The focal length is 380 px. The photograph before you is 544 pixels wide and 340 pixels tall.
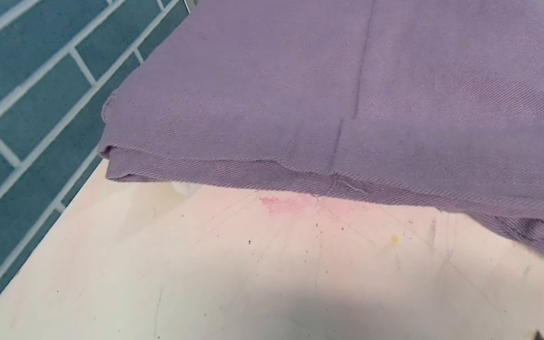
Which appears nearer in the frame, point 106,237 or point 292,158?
point 292,158

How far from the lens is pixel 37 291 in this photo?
24.8 cm

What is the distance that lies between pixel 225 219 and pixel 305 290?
66mm

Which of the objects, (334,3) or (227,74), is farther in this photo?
(334,3)

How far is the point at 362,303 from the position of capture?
0.19 meters

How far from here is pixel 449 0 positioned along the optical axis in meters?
0.28

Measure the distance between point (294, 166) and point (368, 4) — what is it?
0.18 metres

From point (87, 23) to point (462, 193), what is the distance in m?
0.34

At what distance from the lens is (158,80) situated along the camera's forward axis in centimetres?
28.4

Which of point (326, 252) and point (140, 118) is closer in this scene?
point (326, 252)

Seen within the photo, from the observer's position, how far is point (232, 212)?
0.792ft

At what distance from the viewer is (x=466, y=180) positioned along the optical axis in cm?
18.1

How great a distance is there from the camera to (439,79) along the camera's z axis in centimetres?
23.0

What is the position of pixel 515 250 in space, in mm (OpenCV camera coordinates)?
(124, 39, 178)

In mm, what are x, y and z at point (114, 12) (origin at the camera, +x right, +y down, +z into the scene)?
(-145, -142, 376)

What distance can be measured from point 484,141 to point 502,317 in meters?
0.08

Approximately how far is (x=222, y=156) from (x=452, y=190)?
13.2 centimetres

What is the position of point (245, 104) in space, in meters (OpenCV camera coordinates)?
(-0.015, -0.039, 0.243)

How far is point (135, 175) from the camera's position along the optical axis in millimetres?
268

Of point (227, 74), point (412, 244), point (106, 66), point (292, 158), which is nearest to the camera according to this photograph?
point (412, 244)

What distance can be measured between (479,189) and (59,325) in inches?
8.95

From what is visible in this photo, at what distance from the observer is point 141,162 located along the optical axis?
0.26m

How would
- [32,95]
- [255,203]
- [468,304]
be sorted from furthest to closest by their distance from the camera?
[32,95]
[255,203]
[468,304]
